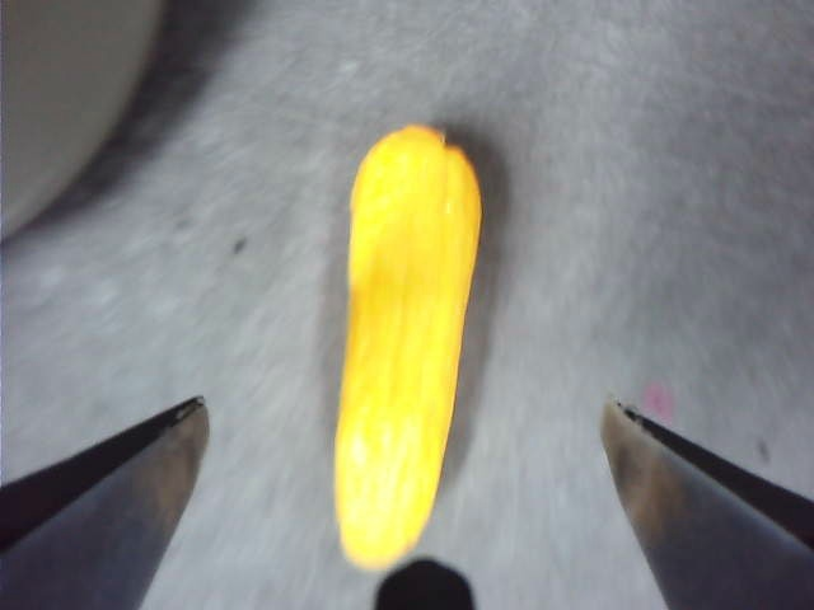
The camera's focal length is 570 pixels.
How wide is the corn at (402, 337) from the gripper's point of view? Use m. 0.036m.
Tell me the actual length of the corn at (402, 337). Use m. 0.137m.
